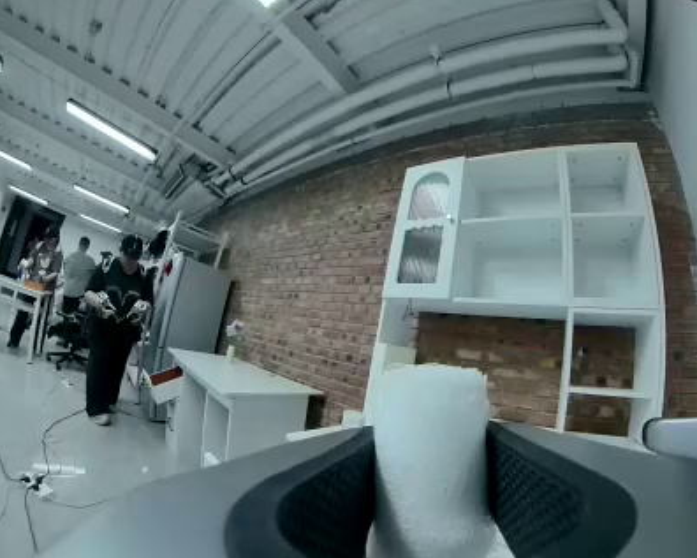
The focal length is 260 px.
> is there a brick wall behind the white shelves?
yes, the wall behind them is brick.
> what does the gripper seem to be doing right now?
holding a white roll
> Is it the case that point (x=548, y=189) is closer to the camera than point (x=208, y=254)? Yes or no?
yes
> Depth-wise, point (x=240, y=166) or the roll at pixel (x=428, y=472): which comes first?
the roll at pixel (x=428, y=472)
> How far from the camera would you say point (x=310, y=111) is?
approx. 221.2 cm
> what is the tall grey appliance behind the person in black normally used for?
keeping food cold
